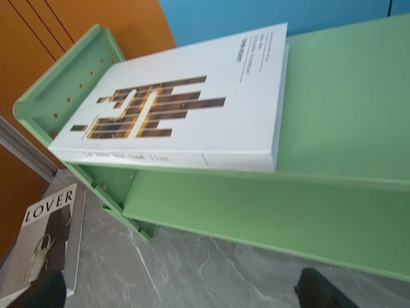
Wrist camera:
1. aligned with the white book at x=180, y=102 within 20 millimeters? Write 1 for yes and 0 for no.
1
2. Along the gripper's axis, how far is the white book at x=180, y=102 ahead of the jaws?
The along-axis distance from the fingertips to the white book at x=180, y=102 works out to 185 millimeters.
